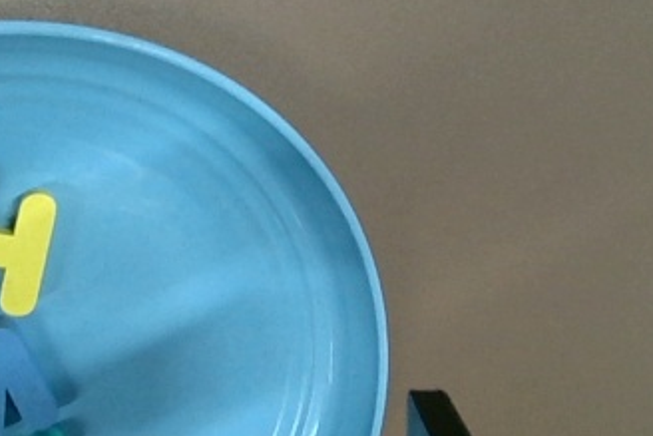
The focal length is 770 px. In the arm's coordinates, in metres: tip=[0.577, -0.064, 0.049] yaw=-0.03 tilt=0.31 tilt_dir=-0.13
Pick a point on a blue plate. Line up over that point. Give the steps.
Blue plate: pixel (204, 333)
Going straight down, the gripper lands at: (136, 316)
Offset right in the picture ≈ 0.019 m
Offset up in the picture ≈ -0.007 m
Picture right, in the arm's axes = (cos(yaw), sin(yaw)) = (cos(-0.03), sin(-0.03)) = (1.000, -0.030)
Picture up, in the arm's axes = (-sin(yaw), cos(yaw)) = (0.030, 1.000)
Move = offset right * picture right + offset up * picture up = 0.019 * (1.000, -0.030) + (-0.007) * (0.030, 1.000) = (0.019, -0.008) m
Goal = tip + move = (0.577, -0.064) + (0.019, -0.008) = (0.596, -0.072) m
Length of the move = sqrt(0.019^2 + (-0.008)^2) = 0.021 m
Lined up before the move (within 0.02 m)? 0.021 >= 0.02, so no
